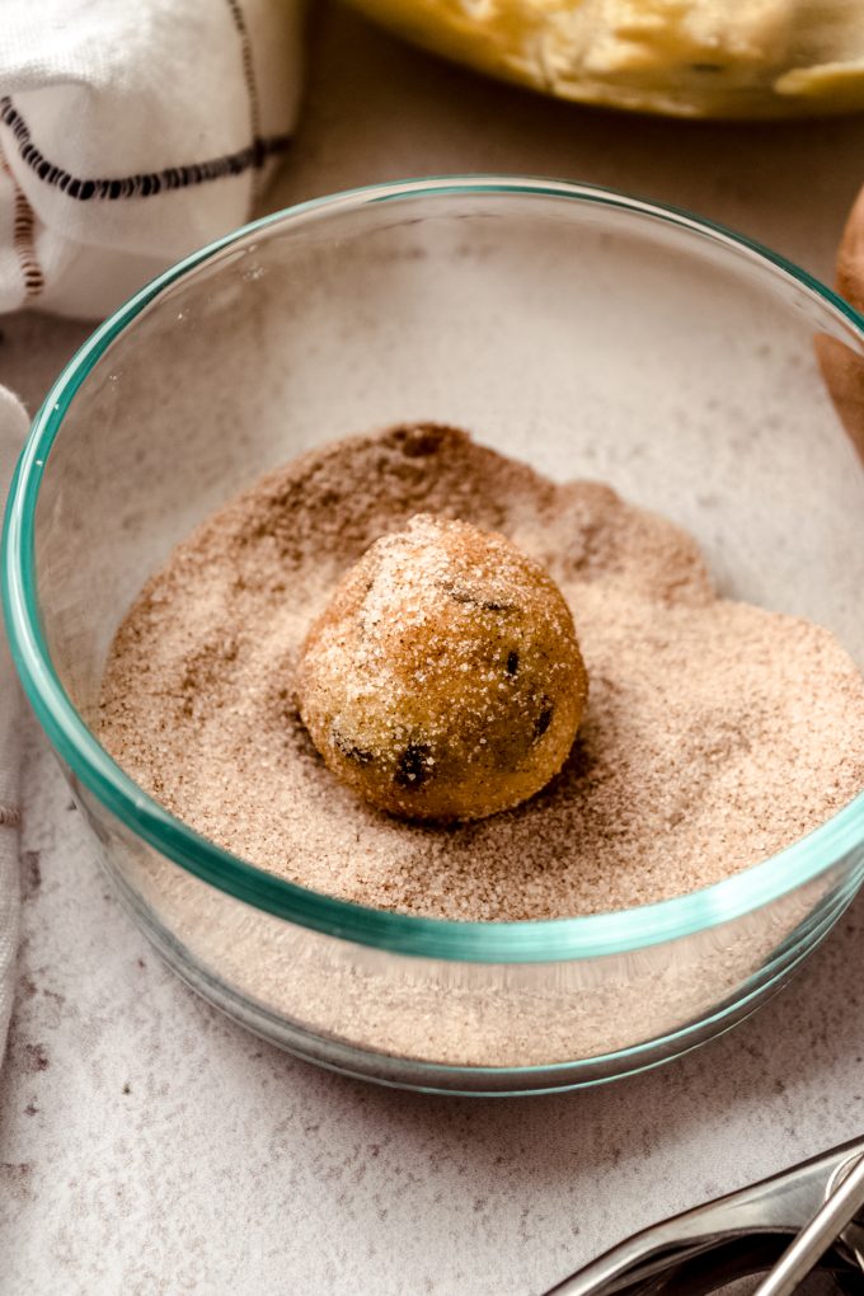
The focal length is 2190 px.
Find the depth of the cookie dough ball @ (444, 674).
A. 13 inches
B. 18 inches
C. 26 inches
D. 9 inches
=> A
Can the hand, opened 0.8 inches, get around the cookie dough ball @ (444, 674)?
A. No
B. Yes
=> A
